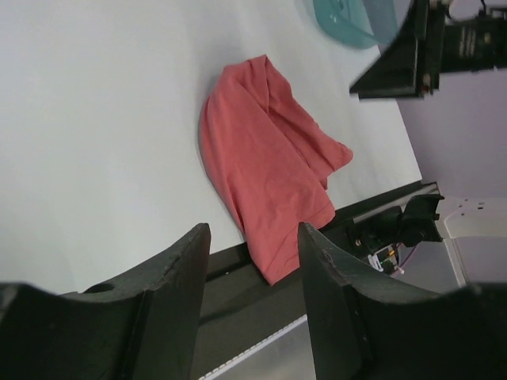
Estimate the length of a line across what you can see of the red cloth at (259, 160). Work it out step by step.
Real size ~ 29.8 cm
Opposite edges: (206, 101), (319, 227)
Size in the image = sqrt((319 - 206)**2 + (227 - 101)**2) = 169 px
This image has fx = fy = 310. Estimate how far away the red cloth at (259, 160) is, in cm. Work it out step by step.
Depth = focal length * real size / size in the image = 310 * 29.8 / 169 = 54.7 cm
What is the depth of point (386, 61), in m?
0.379
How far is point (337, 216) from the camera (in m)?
0.642
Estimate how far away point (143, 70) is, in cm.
47.6
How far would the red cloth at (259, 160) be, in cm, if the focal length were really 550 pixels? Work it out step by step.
Depth = focal length * real size / size in the image = 550 * 29.8 / 169 = 97.0 cm
